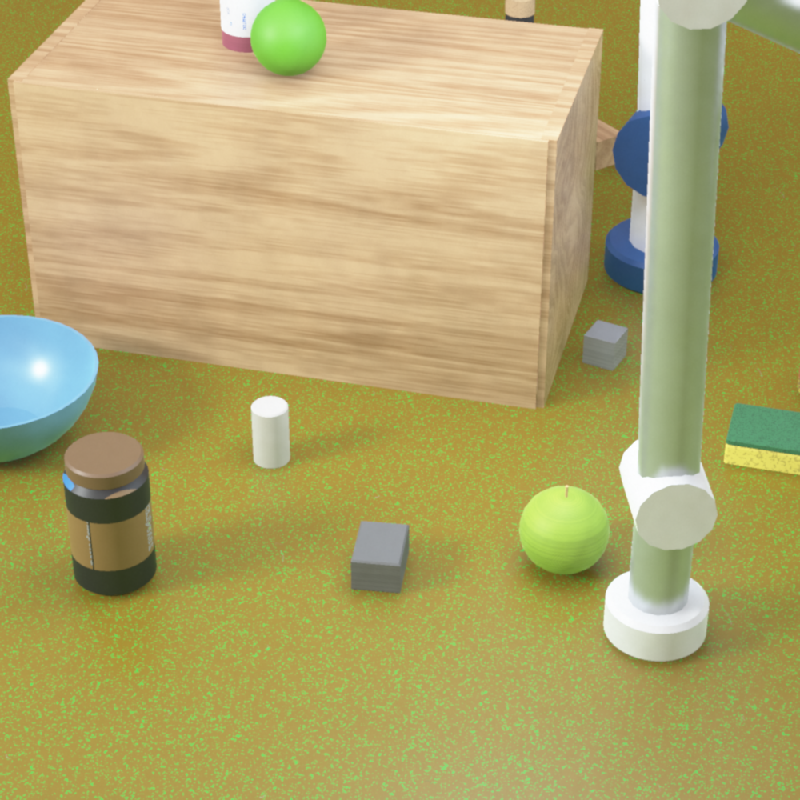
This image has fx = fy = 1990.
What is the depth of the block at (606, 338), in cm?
185.7
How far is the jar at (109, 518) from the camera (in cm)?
157.7
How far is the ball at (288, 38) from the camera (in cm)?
170.2
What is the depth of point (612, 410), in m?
1.794
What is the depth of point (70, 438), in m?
1.757
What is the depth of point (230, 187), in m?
1.748
